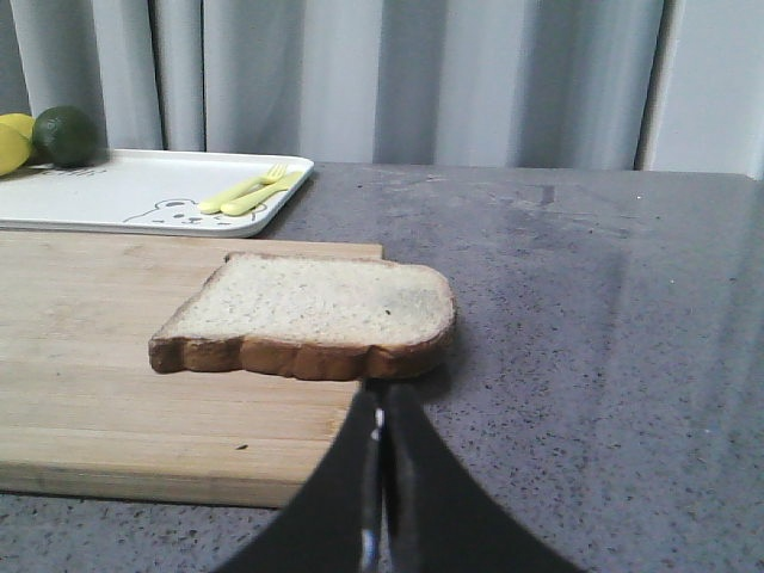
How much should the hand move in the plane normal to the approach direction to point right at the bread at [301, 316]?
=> 4.2 centimetres to the left and 5.2 centimetres down.
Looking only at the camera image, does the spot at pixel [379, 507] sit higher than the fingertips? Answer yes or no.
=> No.
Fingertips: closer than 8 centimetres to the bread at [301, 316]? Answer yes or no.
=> No.
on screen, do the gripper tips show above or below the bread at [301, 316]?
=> Below.
